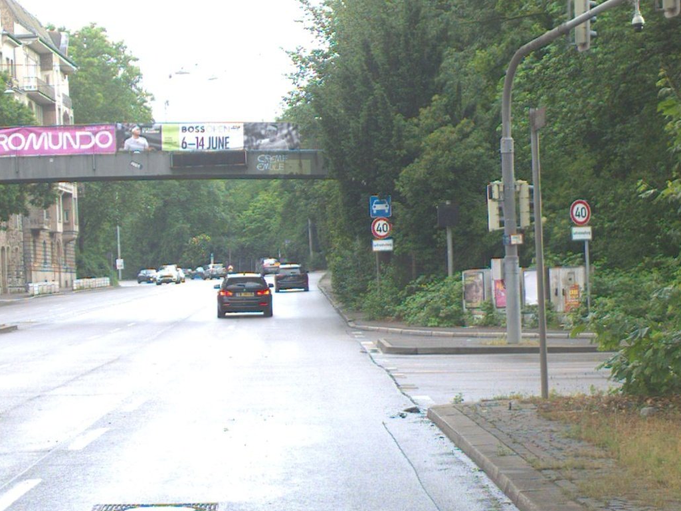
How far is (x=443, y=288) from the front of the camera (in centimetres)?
6046

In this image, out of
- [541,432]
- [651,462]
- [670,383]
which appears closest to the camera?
[651,462]

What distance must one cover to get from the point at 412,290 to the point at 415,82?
239 inches

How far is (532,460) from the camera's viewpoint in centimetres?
1684

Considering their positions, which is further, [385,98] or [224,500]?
[385,98]

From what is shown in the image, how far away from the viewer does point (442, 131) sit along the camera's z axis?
62.1 metres

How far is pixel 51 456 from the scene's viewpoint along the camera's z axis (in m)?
19.2

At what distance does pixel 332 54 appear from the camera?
71319 mm

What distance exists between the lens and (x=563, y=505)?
13.6 meters

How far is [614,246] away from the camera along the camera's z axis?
192ft

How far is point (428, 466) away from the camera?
17.9 metres

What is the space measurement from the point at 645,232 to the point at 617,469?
143 ft

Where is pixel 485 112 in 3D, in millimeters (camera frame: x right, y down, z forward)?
(4146, -4077, 65570)

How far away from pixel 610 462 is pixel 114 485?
11.8 feet

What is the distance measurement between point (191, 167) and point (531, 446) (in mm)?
57290

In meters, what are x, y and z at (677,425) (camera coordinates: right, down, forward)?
(2.82, 1.41, 19.13)

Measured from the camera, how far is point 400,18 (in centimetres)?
6454

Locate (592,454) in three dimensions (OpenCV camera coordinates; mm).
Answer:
(1851, 1457, 16790)

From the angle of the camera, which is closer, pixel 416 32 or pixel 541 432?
pixel 541 432

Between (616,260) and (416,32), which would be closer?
(616,260)

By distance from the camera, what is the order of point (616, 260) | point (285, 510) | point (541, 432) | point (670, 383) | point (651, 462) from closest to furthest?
point (285, 510), point (651, 462), point (541, 432), point (670, 383), point (616, 260)

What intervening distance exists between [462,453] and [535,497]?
443 centimetres

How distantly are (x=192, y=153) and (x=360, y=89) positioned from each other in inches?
395
